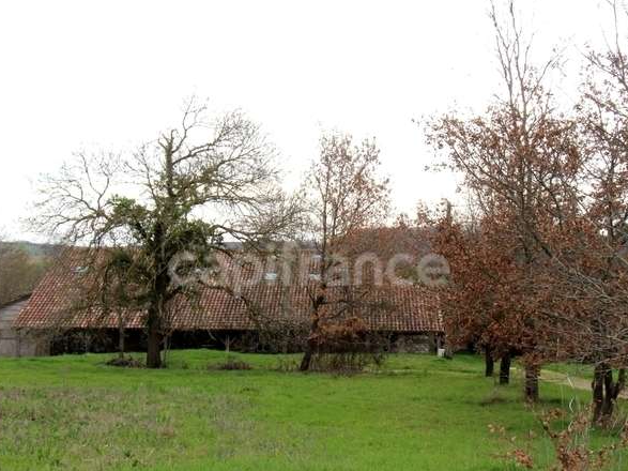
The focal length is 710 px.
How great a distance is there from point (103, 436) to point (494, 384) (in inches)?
582

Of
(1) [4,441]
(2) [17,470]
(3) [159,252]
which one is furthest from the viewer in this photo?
(3) [159,252]

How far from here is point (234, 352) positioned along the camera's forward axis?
113 feet

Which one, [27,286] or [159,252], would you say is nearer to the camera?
[159,252]

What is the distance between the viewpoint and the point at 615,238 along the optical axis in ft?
38.9

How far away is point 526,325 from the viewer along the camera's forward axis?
14.3 m

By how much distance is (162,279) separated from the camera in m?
26.2

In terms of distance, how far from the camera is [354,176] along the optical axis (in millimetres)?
26279

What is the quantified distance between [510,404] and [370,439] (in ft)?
23.8

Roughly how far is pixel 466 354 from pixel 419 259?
1748 centimetres

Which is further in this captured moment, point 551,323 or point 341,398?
point 341,398

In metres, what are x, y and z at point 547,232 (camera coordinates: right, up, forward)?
(3.76, 0.04, 11.54)

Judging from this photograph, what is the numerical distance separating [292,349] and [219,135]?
11.6 meters

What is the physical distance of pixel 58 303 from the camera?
35.4 metres

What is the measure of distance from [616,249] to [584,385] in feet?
46.1

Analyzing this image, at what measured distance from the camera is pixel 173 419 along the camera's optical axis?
12.5 meters

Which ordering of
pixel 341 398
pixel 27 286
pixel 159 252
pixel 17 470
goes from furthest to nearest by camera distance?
pixel 27 286
pixel 159 252
pixel 341 398
pixel 17 470

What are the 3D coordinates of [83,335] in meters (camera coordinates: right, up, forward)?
(-10.70, -4.65, 33.26)

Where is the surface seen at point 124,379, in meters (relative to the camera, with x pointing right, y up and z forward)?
(-5.61, -4.26, 21.20)

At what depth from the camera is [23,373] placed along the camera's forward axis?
75.3 feet

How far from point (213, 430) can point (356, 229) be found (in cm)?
1538

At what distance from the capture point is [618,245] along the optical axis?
11.5 meters

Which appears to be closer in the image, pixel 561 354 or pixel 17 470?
pixel 17 470
